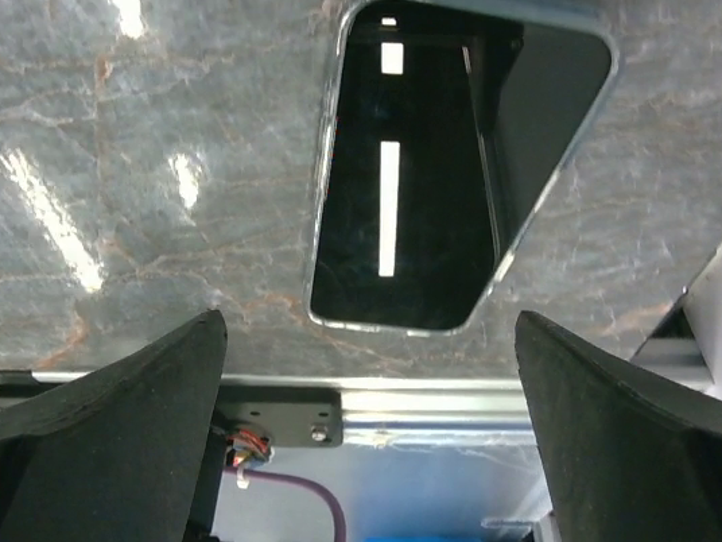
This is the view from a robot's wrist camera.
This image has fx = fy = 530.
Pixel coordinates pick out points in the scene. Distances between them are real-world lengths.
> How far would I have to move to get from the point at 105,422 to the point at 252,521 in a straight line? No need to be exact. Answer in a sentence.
The point at 105,422 and the point at 252,521 sit about 0.53 metres from each other.
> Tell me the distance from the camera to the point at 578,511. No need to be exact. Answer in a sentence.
The distance between the lens and the point at 578,511 is 0.11 metres.
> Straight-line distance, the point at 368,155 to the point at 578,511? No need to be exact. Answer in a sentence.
The distance separating the point at 368,155 and the point at 578,511 is roughly 0.11 metres.
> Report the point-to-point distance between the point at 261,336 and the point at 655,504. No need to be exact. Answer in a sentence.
The direct distance between the point at 261,336 and the point at 655,504 works out to 0.21 metres.
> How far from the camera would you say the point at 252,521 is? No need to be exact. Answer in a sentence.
Seen from the camera, the point at 252,521 lies at a depth of 0.56 metres.
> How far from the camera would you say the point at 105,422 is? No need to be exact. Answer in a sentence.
The point at 105,422 has a depth from the camera of 0.09 metres.
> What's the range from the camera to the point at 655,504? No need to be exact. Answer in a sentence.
The photo places the point at 655,504 at a depth of 0.08 metres.
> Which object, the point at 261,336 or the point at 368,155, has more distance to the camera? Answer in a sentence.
Between the point at 261,336 and the point at 368,155, the more distant from the lens is the point at 261,336.
